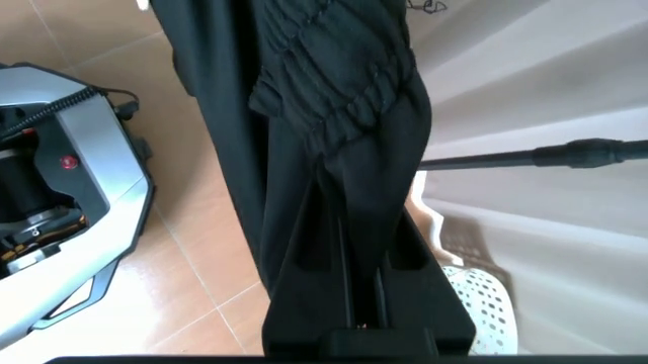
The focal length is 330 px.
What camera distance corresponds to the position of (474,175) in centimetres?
99.6

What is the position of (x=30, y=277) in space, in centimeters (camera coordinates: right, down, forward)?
(-62.7, 20.4, 69.0)

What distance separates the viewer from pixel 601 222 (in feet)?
2.135

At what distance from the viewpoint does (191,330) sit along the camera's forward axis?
1050mm

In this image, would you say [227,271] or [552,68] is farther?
[227,271]

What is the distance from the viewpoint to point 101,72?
92.9 cm

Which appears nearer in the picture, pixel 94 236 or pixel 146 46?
pixel 94 236

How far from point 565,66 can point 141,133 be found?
41.79 inches

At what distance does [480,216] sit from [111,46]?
48.13 inches

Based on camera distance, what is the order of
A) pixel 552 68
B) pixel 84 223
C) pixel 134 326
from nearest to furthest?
pixel 552 68, pixel 84 223, pixel 134 326

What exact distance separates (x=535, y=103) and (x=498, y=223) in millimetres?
404

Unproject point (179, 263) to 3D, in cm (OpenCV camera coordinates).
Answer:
(-45.3, 25.6, 103.2)

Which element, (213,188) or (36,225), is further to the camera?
(213,188)

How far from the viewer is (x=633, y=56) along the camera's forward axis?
480 mm

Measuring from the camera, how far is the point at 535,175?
2.557 ft

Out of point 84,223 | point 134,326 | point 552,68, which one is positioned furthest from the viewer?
point 134,326

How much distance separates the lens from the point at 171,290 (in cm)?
103.1

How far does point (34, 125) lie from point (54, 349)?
690 mm

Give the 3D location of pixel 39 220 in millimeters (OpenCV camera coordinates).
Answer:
(-639, 86, 727)

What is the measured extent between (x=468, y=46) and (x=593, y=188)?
0.405 m

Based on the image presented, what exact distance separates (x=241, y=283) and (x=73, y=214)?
52.3cm

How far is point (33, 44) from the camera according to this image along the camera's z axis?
0.880 meters

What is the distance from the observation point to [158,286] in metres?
1.023
